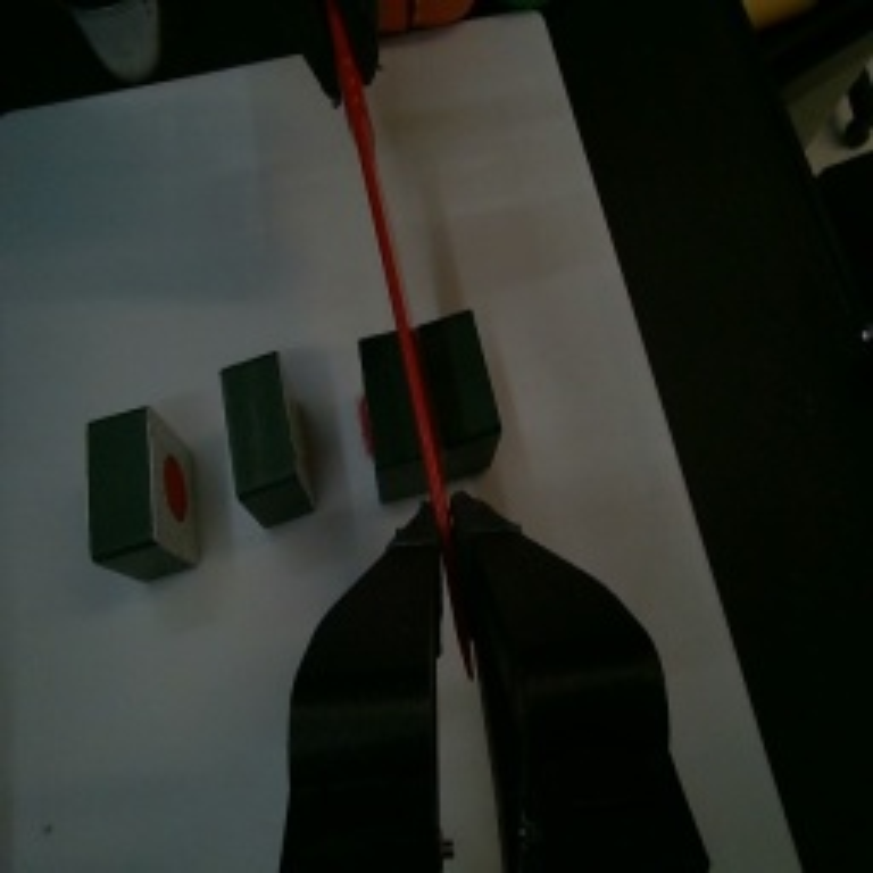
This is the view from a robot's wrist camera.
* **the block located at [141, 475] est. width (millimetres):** 34
